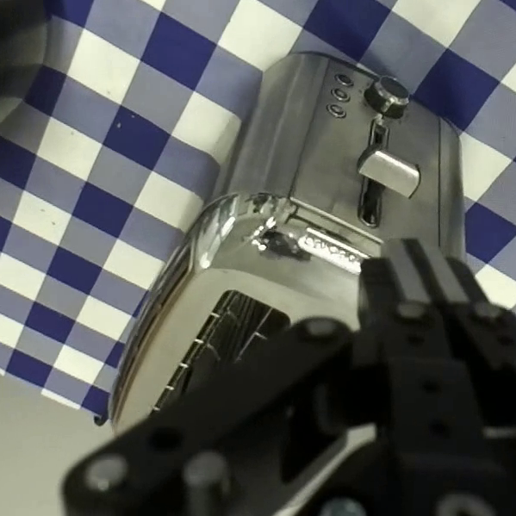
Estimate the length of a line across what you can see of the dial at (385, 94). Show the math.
Physical span ≈ 2.6 cm
Edge pixels: (369, 84), (406, 109)
Apparent span = √((406 − 369)² + (109 − 84)²) = 45 px
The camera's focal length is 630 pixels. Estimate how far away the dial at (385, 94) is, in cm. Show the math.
Depth = focal length × physical span / apparent span = 630 × 2.6 / 45 = 36.4 cm
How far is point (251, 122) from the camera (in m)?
0.357
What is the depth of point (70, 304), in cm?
60.0
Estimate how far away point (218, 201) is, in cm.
31.1
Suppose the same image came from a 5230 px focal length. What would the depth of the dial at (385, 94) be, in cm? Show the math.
Depth = focal length × physical span / apparent span = 5230 × 2.6 / 45 = 302.2 cm
